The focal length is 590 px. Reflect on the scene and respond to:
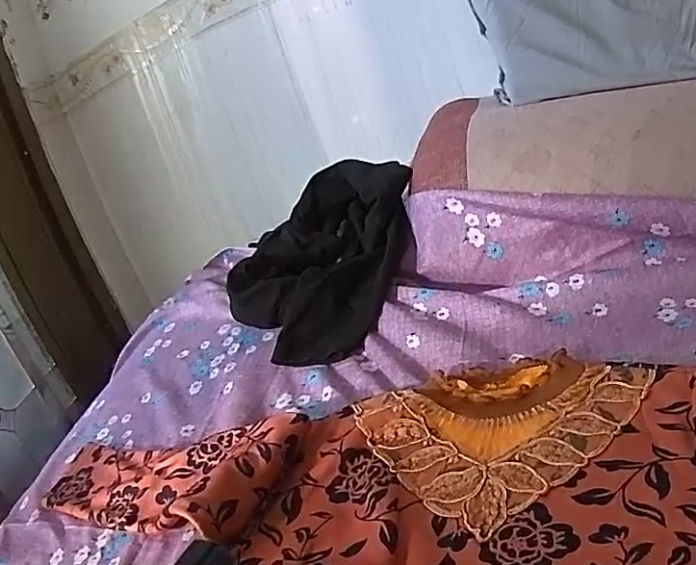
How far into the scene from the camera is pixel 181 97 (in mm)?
1164

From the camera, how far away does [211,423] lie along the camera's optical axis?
694mm

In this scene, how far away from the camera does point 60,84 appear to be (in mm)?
1232

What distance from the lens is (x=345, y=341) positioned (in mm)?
720

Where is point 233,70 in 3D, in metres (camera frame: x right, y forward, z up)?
(-0.237, 1.100, 0.415)

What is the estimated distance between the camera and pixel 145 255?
1396 millimetres

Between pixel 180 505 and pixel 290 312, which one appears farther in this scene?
pixel 290 312

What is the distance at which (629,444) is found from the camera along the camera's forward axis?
422 mm

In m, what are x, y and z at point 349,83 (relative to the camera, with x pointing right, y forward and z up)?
(-0.009, 1.036, 0.362)

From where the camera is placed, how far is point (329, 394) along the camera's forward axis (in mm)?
648

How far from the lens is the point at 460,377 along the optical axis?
0.577m

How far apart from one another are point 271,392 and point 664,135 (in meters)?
0.587

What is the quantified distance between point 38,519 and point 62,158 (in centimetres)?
90.4

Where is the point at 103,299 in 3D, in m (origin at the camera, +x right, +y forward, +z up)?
(-0.592, 1.339, -0.024)

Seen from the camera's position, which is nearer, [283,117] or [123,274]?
[283,117]

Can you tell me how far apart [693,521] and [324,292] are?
0.535 metres

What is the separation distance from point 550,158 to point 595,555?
1.727 feet

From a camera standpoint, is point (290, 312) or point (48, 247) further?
point (48, 247)

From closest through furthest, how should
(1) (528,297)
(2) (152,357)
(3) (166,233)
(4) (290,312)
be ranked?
(1) (528,297)
(4) (290,312)
(2) (152,357)
(3) (166,233)

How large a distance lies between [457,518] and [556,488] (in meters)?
0.080

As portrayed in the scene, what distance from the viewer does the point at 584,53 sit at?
0.755 metres

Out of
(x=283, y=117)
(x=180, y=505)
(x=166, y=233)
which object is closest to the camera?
(x=180, y=505)

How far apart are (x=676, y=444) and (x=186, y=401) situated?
0.598 m
